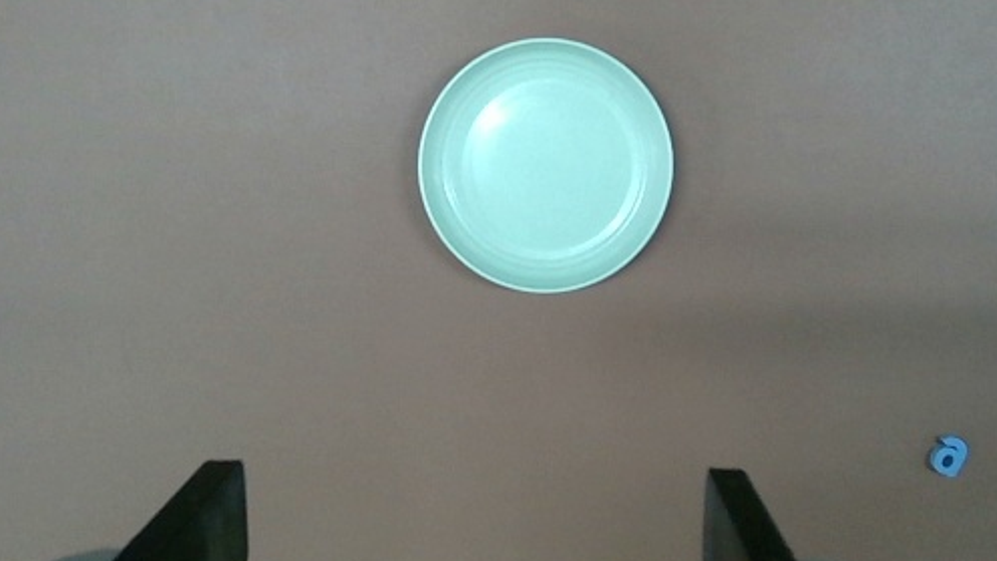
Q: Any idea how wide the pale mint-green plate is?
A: 19.8 cm
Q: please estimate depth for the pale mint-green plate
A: 63.0 cm
